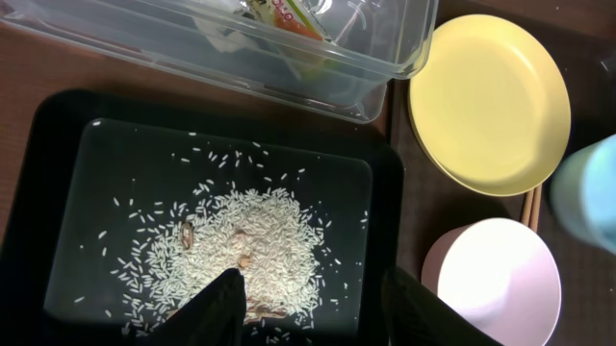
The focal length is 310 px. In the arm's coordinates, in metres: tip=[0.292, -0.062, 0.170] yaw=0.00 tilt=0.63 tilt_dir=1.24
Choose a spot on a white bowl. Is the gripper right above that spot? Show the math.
White bowl: at (491, 270)
Going straight down, the gripper lands at: (260, 240)
Gap right in the image ≈ 0.221 m
Gap up in the image ≈ -0.032 m
Image right, in the arm's axes = (cos(yaw), sin(yaw)) = (cos(0.00), sin(0.00)) = (1.000, 0.000)
Image up, in the arm's axes = (-sin(yaw), cos(yaw)) = (0.000, 1.000)
Move = gap right × image right + gap up × image up = 0.221 × (1.000, 0.000) + (-0.032) × (0.000, 1.000) = (0.221, -0.032) m
Target = tip + move = (0.292, -0.062) + (0.221, -0.032) = (0.513, -0.094) m
Length of the move = √(0.221² + (-0.032)²) = 0.223 m
Lined up (within 0.02 m)? 0.223 ≥ 0.02, so no
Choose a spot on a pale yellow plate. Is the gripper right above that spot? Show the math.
Pale yellow plate: at (491, 118)
Going straight down, the gripper lands at: (260, 240)
Gap right in the image ≈ 0.235 m
Gap up in the image ≈ 0.122 m
Image right, in the arm's axes = (cos(yaw), sin(yaw)) = (cos(0.00), sin(0.00)) = (1.000, 0.000)
Image up, in the arm's axes = (-sin(yaw), cos(yaw)) = (0.000, 1.000)
Move = gap right × image right + gap up × image up = 0.235 × (1.000, 0.000) + 0.122 × (0.000, 1.000) = (0.235, 0.122) m
Target = tip + move = (0.292, -0.062) + (0.235, 0.122) = (0.527, 0.060) m
Length of the move = √(0.235² + 0.122²) = 0.265 m
Lined up (within 0.02 m)? 0.265 ≥ 0.02, so no
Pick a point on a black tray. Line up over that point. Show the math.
Black tray: at (87, 159)
Going straight down, the gripper lands at: (260, 240)
Gap right in the image ≈ -0.138 m
Gap up in the image ≈ 0.063 m
Image right, in the arm's axes = (cos(yaw), sin(yaw)) = (cos(0.00), sin(0.00)) = (1.000, 0.000)
Image up, in the arm's axes = (-sin(yaw), cos(yaw)) = (0.000, 1.000)
Move = gap right × image right + gap up × image up = -0.138 × (1.000, 0.000) + 0.063 × (0.000, 1.000) = (-0.138, 0.063) m
Target = tip + move = (0.292, -0.062) + (-0.138, 0.063) = (0.154, 0.001) m
Length of the move = √((-0.138)² + 0.063²) = 0.152 m
Lined up before the move (within 0.02 m)? 0.152 ≥ 0.02, so no
